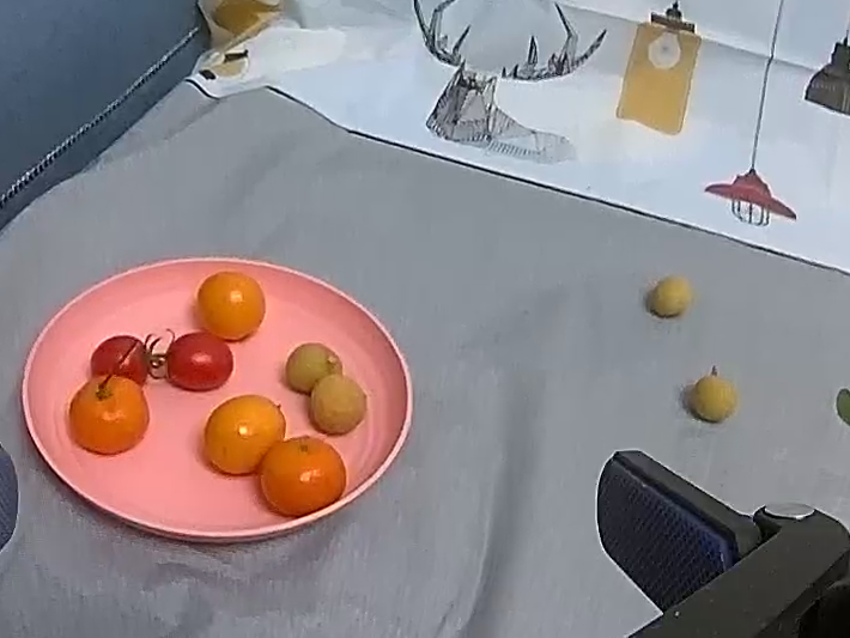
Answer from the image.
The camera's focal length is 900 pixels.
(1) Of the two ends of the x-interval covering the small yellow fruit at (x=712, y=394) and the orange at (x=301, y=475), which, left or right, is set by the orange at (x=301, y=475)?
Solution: Left.
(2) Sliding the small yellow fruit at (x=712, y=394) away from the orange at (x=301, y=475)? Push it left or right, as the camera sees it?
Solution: Right.
